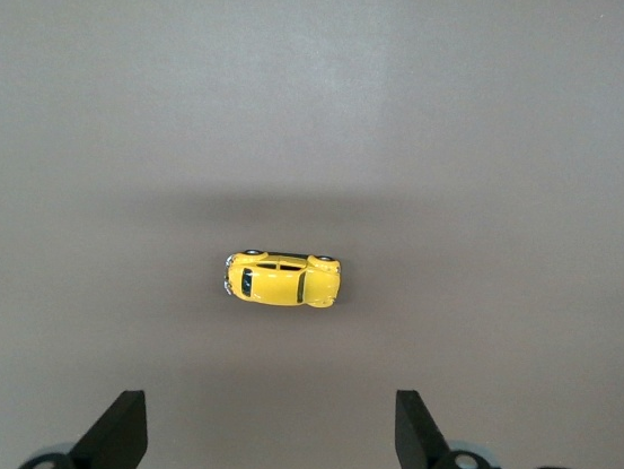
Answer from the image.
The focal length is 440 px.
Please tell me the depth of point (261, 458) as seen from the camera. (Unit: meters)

Depth: 0.476 meters.

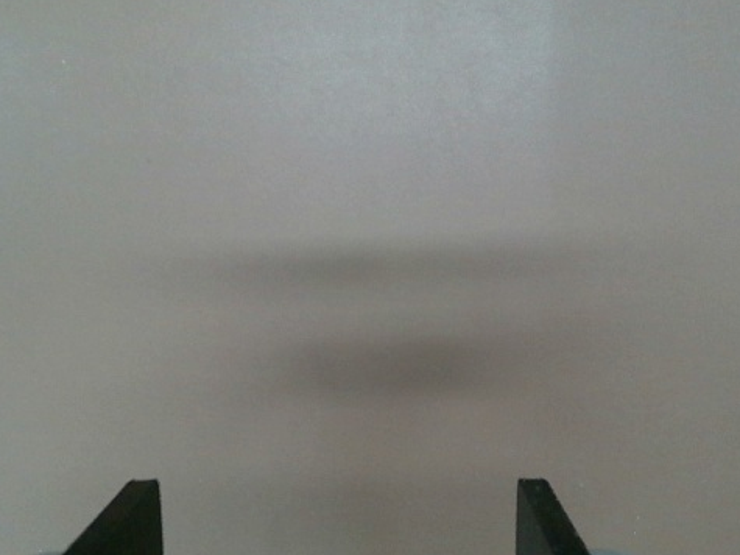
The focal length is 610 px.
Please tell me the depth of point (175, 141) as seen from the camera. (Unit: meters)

Depth: 0.481 meters.

